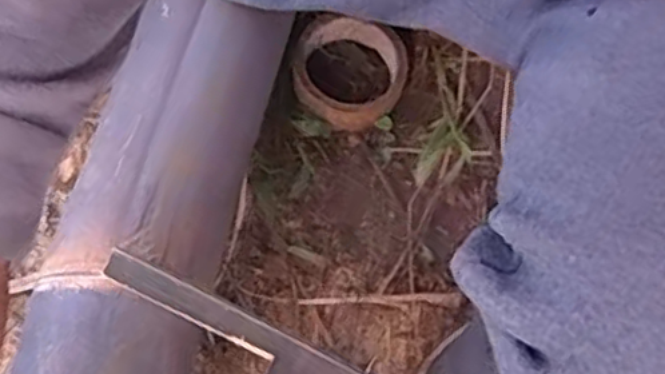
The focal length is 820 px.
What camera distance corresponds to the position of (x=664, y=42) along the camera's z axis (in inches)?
9.24

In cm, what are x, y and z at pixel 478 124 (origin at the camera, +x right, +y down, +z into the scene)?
(10.7, -4.6, 61.6)

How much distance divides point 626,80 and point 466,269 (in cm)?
6.5

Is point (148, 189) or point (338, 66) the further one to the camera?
point (338, 66)

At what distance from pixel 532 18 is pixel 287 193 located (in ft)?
0.763

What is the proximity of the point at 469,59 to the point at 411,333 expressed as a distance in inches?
8.26

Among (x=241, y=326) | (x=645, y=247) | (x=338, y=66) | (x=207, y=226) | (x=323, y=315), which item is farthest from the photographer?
(x=338, y=66)

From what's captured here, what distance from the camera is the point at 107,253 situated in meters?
0.435

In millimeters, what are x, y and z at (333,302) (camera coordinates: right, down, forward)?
(0, 79, 567)

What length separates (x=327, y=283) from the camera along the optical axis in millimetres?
573

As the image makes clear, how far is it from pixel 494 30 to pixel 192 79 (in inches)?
6.87

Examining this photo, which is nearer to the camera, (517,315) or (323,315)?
(517,315)

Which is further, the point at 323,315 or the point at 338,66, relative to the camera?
the point at 338,66

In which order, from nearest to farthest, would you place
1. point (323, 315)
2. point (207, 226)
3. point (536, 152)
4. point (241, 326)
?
point (536, 152) → point (241, 326) → point (207, 226) → point (323, 315)

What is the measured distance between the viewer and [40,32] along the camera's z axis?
0.846 feet

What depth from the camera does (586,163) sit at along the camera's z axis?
0.682 feet

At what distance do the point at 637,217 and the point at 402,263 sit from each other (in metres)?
0.407

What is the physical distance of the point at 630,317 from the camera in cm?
16.2

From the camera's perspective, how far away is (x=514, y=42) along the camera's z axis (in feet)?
1.433

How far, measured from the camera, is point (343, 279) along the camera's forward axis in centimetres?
57.5

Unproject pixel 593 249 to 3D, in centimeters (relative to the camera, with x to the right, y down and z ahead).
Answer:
(5.5, 1.3, 17.8)

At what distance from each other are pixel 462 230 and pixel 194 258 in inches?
8.32

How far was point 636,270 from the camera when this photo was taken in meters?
0.165
